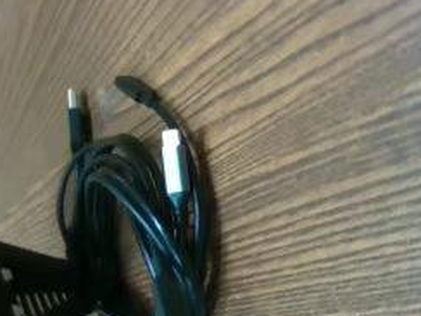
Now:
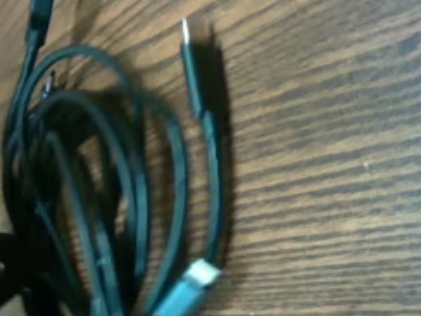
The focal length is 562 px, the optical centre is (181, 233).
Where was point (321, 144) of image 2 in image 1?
[416, 158]
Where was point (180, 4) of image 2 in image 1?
[277, 49]
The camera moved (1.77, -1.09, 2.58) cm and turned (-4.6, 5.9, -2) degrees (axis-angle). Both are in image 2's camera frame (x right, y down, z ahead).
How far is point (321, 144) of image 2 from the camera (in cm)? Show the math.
Same point in image 1: (416, 158)
Lens distortion: small
Corrected for the turn = (416, 158) rotated by (4.6, -5.9, 2) degrees = (356, 122)
Disparity in x = 356 - 321 = 35 px
Pixels from centre = 356 - 181 = 175 px
Depth = (focal length * move right - pixels from centre * move ahead) / disparity = (562 * 1.77 - 175 * 2.58) / 35 = (994.74 - 451.5) / 35 = 543.24 / 35 = 15.5 cm
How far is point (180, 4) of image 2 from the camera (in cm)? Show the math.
Same point in image 1: (277, 49)
Lens distortion: small
Corrected for the turn = (277, 49) rotated by (4.6, -5.9, 2) degrees = (227, 3)
Disparity in x = 227 - 180 = 47 px
Pixels from centre = 227 - 181 = 46 px
Depth = (focal length * move right - pixels from centre * move ahead) / disparity = (562 * 1.77 - 46 * 2.58) / 47 = (994.74 - 118.68) / 47 = 876.06 / 47 = 18.6 cm
